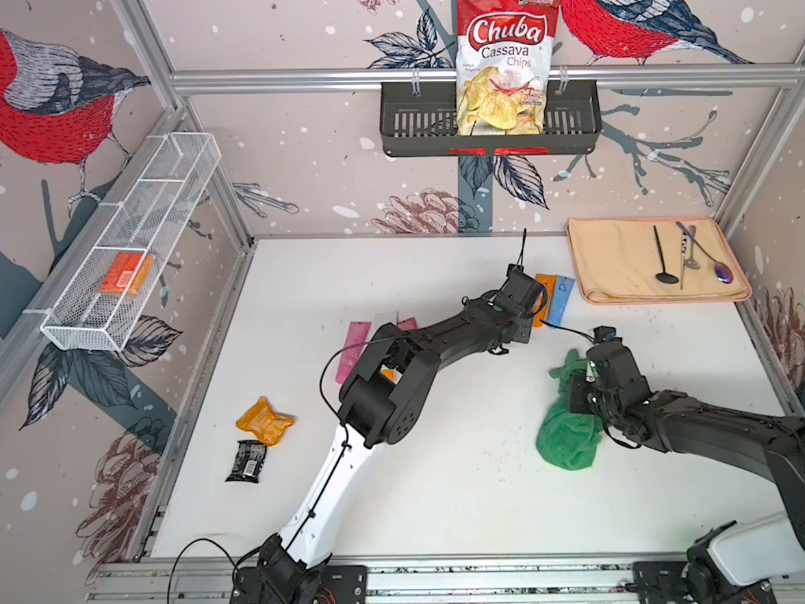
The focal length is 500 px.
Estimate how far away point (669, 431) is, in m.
0.63
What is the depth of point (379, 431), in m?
0.60
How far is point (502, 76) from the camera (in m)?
0.86
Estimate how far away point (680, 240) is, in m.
1.22
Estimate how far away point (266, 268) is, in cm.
118.3
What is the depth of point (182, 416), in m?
0.99
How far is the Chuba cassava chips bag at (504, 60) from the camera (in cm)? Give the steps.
Physical span ≈ 16.9 cm
Edge pixels: (455, 60), (552, 60)
Span in pixels = 552 − 455 = 97 px
Depth = focal length × physical span ÷ span in pixels = 500 × 16.9 ÷ 97 = 87.1 cm
